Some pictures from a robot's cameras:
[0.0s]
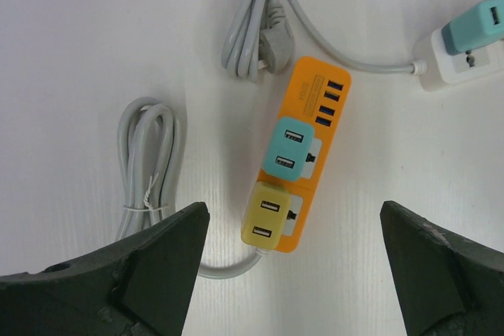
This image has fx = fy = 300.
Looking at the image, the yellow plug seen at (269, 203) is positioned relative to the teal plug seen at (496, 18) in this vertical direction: down.
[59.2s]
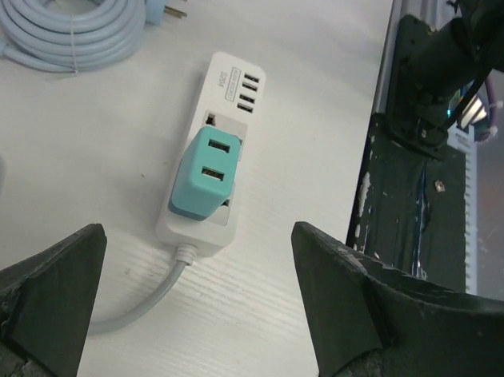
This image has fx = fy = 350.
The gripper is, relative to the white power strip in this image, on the left.
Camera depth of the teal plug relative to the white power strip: closer.
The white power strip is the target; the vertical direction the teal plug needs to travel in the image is up.
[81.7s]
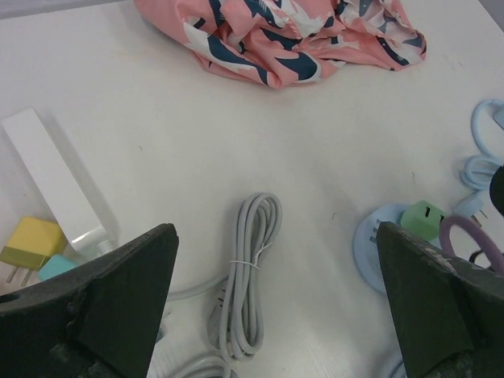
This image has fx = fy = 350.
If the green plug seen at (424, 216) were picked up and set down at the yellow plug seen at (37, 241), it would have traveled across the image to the left.
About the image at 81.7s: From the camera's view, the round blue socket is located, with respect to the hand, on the right.
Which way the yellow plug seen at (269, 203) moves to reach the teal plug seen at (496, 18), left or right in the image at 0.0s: right.
